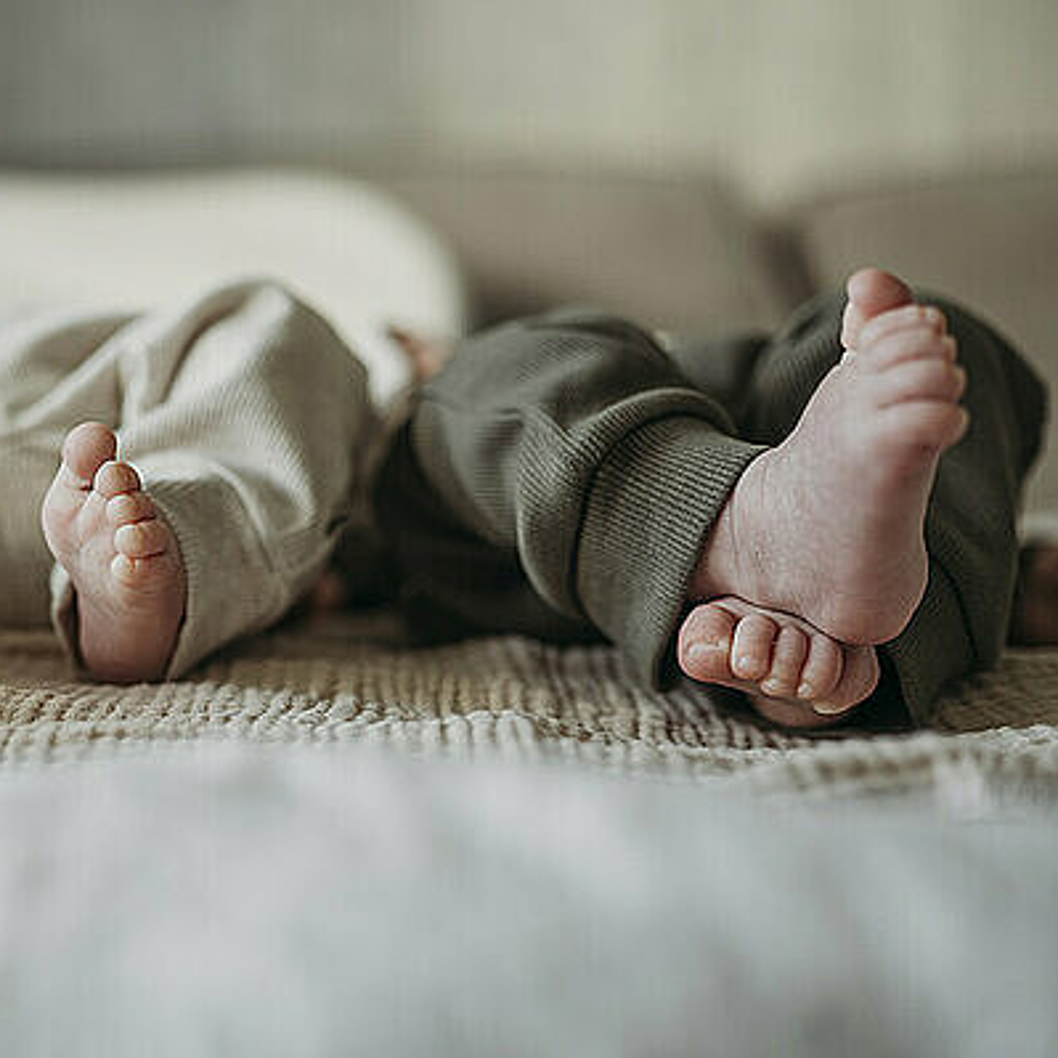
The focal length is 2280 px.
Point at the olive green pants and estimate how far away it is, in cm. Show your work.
Location: (650, 470)
Opposite edges: (380, 481), (1016, 491)
Span in the image = √((1016 − 380)² + (491 − 481)²) = 636 px
Actual span ≈ 16.0 cm
Depth = focal length × actual span / span in the image = 2280 × 16.0 / 636 = 57.4 cm
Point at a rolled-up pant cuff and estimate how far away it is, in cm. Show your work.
Location: (653, 534)
Opposite edges: (629, 669), (688, 417)
Span in the image = √((688 − 629)² + (669 − 417)²) = 259 px
Actual span ≈ 6.1 cm
Depth = focal length × actual span / span in the image = 2280 × 6.1 / 259 = 53.7 cm
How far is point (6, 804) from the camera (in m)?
0.424
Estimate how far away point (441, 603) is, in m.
0.643
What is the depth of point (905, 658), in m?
0.520
